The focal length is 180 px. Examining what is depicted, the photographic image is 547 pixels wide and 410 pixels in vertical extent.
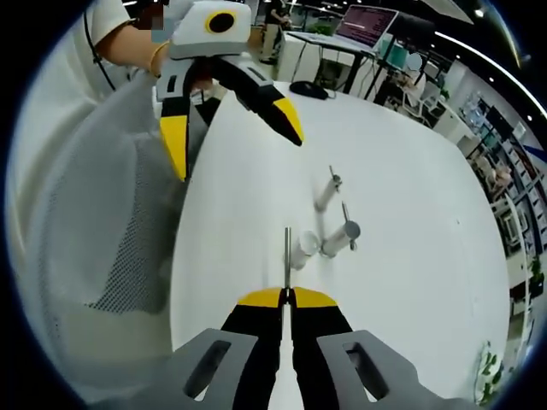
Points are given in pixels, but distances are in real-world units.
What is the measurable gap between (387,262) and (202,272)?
24.1cm

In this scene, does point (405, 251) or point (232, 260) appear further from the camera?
point (405, 251)

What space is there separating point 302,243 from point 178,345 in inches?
6.99

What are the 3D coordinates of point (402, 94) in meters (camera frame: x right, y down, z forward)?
(1.459, -1.400, 1.519)

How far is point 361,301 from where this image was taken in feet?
0.616

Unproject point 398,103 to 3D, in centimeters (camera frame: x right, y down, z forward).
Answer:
(146.9, -133.2, 165.8)

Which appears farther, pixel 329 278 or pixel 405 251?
pixel 405 251

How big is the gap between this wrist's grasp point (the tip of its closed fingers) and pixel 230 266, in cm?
8.8

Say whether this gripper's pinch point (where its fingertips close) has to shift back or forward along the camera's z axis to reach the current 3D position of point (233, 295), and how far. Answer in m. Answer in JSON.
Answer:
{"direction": "forward", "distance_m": 0.047}

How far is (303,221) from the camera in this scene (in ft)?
0.761

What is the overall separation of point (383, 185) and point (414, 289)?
19.0 centimetres

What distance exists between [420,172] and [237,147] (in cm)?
42.8

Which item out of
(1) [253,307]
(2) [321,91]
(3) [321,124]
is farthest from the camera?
(2) [321,91]

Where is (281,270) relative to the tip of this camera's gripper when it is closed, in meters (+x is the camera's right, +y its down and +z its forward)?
(-0.005, 0.008, 0.071)

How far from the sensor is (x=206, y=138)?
0.283m

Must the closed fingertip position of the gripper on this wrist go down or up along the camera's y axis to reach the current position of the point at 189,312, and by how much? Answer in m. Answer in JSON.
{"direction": "down", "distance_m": 0.050}

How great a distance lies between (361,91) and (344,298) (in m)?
2.187

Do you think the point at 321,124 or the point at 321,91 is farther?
the point at 321,91

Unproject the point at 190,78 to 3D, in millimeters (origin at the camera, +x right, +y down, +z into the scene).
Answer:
(-80, -114, 111)

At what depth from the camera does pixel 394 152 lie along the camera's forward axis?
14.45 inches

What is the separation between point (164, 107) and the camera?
9.6cm

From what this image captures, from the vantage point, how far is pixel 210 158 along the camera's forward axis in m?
0.261

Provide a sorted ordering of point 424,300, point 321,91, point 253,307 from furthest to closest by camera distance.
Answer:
1. point 321,91
2. point 424,300
3. point 253,307

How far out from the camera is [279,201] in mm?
241

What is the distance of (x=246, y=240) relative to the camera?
20.7cm

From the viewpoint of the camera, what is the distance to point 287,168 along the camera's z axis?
0.897 ft

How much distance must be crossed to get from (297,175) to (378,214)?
0.469ft
